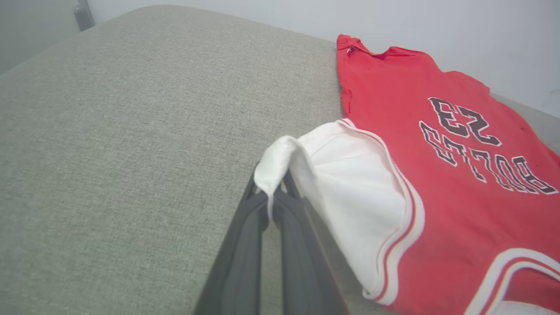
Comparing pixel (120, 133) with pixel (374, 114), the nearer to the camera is pixel (120, 133).
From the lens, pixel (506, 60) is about 55 cm away.
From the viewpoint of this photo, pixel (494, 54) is 55 cm away.
